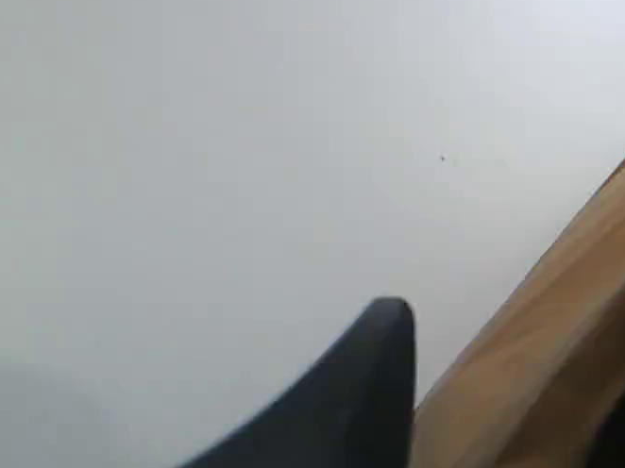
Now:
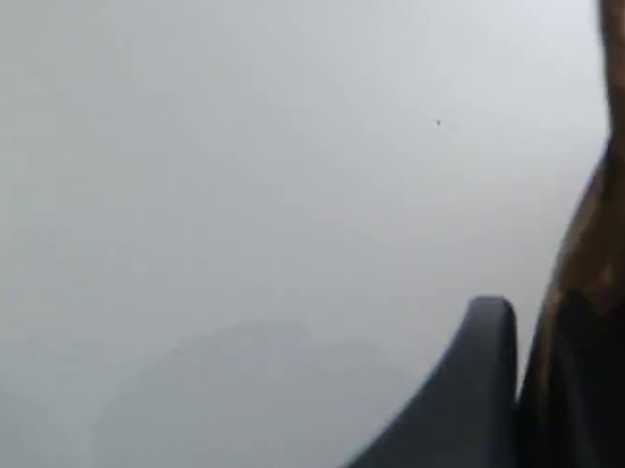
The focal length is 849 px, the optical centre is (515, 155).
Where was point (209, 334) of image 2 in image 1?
[239, 360]
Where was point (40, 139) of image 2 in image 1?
[81, 187]
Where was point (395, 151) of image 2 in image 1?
[405, 182]
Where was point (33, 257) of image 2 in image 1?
[78, 295]
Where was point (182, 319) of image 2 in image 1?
[215, 347]
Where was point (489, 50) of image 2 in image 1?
[490, 83]
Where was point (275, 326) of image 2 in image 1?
[300, 350]
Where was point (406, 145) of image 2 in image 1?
[415, 176]
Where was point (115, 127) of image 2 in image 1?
[148, 174]
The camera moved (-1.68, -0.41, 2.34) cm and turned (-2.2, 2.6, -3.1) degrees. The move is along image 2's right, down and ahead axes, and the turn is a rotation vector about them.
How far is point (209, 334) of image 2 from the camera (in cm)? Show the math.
Same point in image 1: (239, 360)
Lens distortion: small
With the camera's turn undone = (239, 360) rotated by (2.2, -2.6, 3.1) degrees = (188, 313)
Shift in x = 188 − 209 = -21 px
Pixels from centre = 188 − 515 = -327 px
Depth = (focal length × move right − pixels from centre × move ahead) / shift = (849 × (-1.68) − (-327) × 2.34) / (-21) = (-1426.32 − (-765.18)) / (-21) = -661.14 / (-21) = 31.5 cm
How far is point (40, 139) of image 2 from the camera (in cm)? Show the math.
Same point in image 1: (81, 187)
Lens distortion: small
With the camera's turn undone = (81, 187) rotated by (2.2, -2.6, 3.1) degrees = (31, 130)
Shift in x = 31 − 40 = -9 px, too small to triangulate
Estimated depth ≈ 32.4 cm
